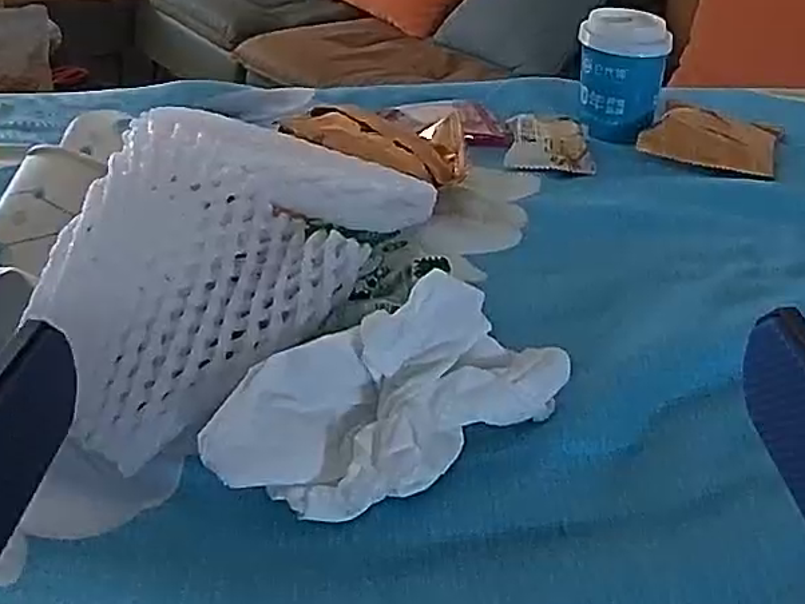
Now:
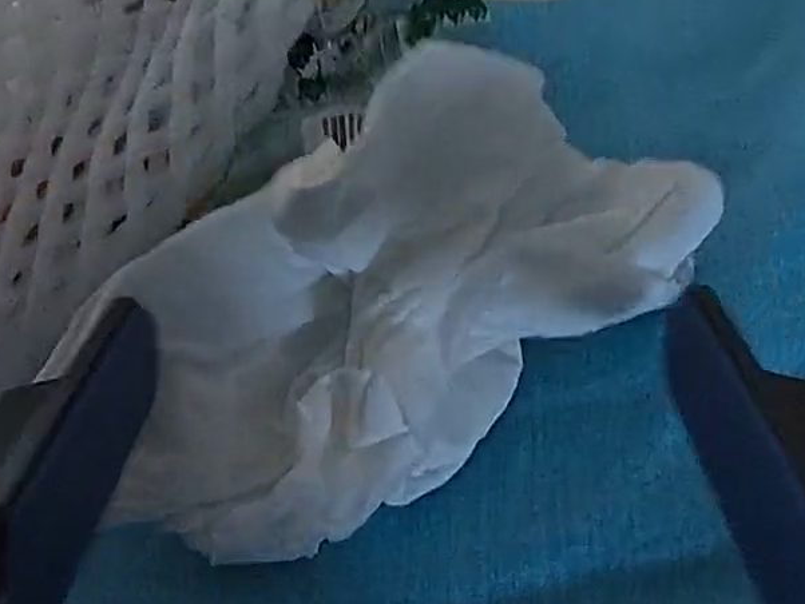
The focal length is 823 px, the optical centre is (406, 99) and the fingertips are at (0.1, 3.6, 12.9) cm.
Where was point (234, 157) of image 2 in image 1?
[327, 318]
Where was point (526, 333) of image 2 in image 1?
[468, 421]
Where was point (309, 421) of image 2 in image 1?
[361, 444]
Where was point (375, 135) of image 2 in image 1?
[404, 311]
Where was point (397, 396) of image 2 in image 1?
[411, 426]
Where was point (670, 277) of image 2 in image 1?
[546, 402]
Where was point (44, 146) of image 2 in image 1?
[218, 301]
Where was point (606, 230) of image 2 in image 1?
[511, 374]
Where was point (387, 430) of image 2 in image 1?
[404, 444]
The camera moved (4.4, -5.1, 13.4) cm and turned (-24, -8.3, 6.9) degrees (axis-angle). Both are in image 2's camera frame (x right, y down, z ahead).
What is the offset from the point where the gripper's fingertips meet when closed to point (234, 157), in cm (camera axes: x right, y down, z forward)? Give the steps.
Same point in image 1: (327, 318)
Lens distortion: small
With the camera's turn undone = (327, 318) rotated by (24, 8.3, -6.9) degrees = (454, -32)
Disparity in x = 454 - 234 = 220 px
Pixels from centre = 454 - 406 = 48 px
Depth = (focal length * move right - pixels from centre * move ahead) / disparity = (823 * 4.4 - 48 * 13.4) / 220 = (3621.2 - 643.2) / 220 = 2978 / 220 = 13.5 cm
Right of the camera = (x - centre x) * depth / focal length = (234 - 406) * 13.5 / 823 = -2.8 cm
Down from the camera = (y - centre y) * depth / focal length = (157 - 99) * 13.5 / 823 = 1.0 cm
Offset = (right, down, depth) - fingertips = (-2.8, 1.0, 13.5) - (0.1, 3.6, 12.9) = (-2.9, -2.6, 0.6) cm
Between the fingers? no
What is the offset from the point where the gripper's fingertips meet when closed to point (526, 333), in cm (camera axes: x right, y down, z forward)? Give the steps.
Same point in image 1: (468, 421)
Lens distortion: too large to triangulate
Depth by eye ~ 13.2 cm
Right of the camera ~ 2.0 cm
Down from the camera ~ 3.9 cm
Offset = (right, down, depth) - fingertips = (2.0, 3.9, 13.2) - (0.1, 3.6, 12.9) = (1.9, 0.3, 0.3) cm
Between the fingers? yes
